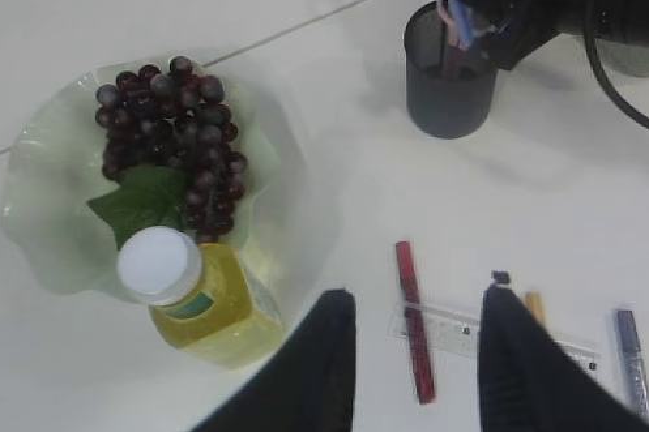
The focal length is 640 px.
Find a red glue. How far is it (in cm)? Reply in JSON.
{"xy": [413, 323], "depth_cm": 52.4}
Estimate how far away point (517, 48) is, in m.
0.42
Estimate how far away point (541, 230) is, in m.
0.56
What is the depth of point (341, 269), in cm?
55.0
